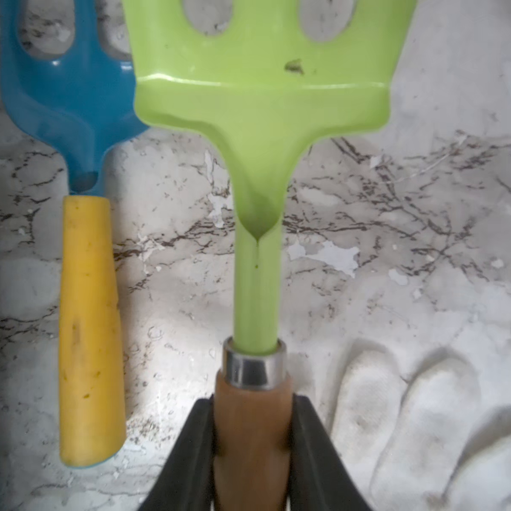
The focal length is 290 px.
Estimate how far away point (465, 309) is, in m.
0.133
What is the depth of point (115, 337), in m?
0.118
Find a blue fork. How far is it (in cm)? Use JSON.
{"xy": [67, 96], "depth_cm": 11.4}
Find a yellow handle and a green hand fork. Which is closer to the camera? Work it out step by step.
Yellow handle: pixel (90, 350), depth: about 11.1 cm
Green hand fork: pixel (266, 89), depth: about 7.6 cm
Depths: 7.6 < 11.1
Closer to the camera: green hand fork
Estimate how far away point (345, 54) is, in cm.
7.7
